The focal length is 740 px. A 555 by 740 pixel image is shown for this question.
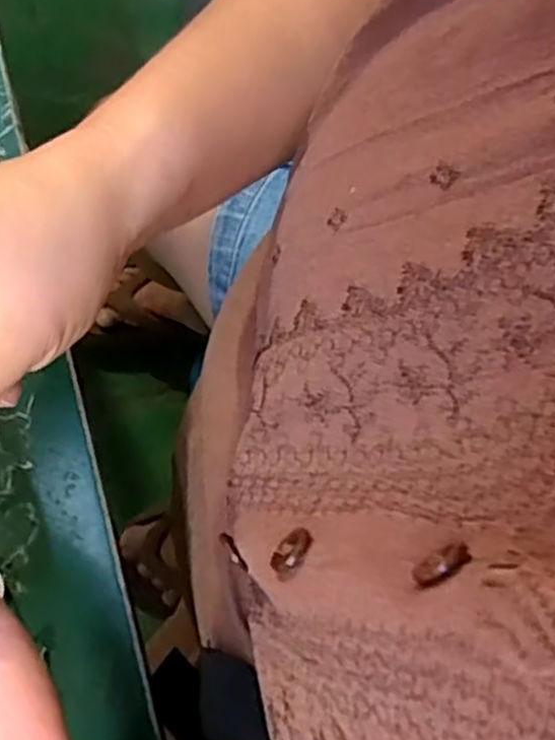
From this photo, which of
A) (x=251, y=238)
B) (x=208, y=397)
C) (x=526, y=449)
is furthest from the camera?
(x=251, y=238)

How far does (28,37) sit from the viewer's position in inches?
43.20

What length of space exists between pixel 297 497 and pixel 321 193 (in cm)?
8.6

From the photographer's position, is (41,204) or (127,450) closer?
(41,204)

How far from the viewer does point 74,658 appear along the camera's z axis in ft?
1.03

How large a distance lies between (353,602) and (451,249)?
8.3 centimetres

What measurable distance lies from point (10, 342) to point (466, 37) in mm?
144

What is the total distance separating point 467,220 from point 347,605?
0.09 metres

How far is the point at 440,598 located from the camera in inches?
6.50

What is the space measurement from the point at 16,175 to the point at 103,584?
18.7cm

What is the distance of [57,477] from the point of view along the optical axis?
32.0cm

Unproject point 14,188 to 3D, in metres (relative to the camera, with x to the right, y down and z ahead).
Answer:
(-0.071, -0.049, 0.190)

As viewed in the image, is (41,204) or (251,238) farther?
(251,238)

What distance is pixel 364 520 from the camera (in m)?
0.20

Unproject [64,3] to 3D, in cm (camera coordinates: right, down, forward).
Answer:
(-34.9, -60.4, 110.3)

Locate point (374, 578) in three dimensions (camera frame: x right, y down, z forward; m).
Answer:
(0.019, 0.041, 0.180)

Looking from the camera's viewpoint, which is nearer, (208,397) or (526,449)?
(526,449)

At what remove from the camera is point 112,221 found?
20.5 centimetres

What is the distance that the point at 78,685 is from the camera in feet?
1.02

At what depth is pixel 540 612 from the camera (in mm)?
147

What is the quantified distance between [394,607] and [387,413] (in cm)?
5.0

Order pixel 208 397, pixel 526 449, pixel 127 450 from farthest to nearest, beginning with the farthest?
pixel 127 450 → pixel 208 397 → pixel 526 449

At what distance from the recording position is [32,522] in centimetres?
31.6
